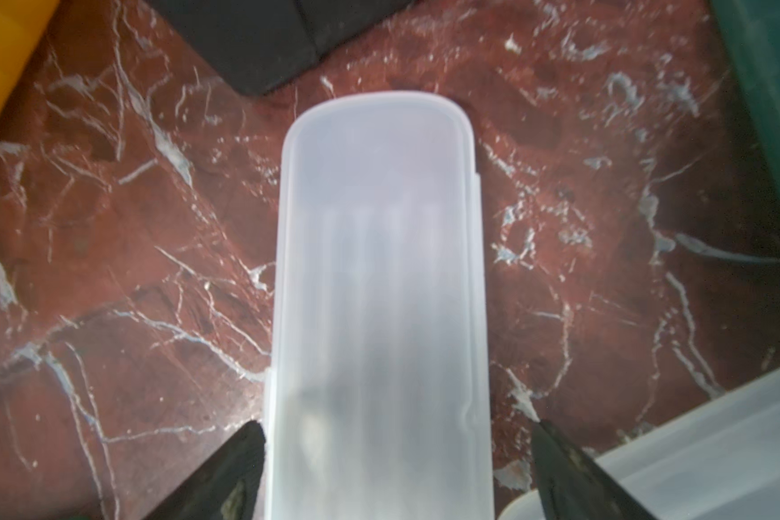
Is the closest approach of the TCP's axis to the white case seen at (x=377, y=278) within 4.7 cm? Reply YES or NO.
YES
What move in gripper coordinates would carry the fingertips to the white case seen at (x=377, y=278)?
0.8 cm to the left, 2.8 cm up, 4.5 cm forward
